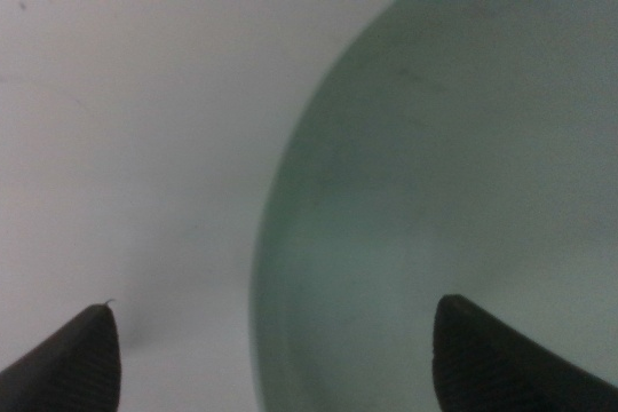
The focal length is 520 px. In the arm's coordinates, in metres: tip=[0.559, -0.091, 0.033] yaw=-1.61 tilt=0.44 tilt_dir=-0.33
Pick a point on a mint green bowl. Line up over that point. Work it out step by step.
Mint green bowl: at (448, 193)
Going straight down, the gripper lands at: (268, 317)
Error right in the image ≈ 0.052 m
Error up in the image ≈ 0.032 m
Image right, in the arm's axes = (cos(yaw), sin(yaw)) = (cos(-1.61), sin(-1.61)) = (-0.039, -0.999)
Image up, in the arm's axes = (-sin(yaw), cos(yaw)) = (0.999, -0.039)
Move = error right * image right + error up * image up = 0.052 * (-0.039, -0.999) + 0.032 * (0.999, -0.039) = (0.030, -0.053) m
New position = tip + move = (0.559, -0.091) + (0.030, -0.053) = (0.589, -0.144) m
Length of the move = sqrt(0.030^2 + (-0.053)^2) = 0.061 m
Lined up to begin with (within 0.02 m)? 0.061 >= 0.02, so no
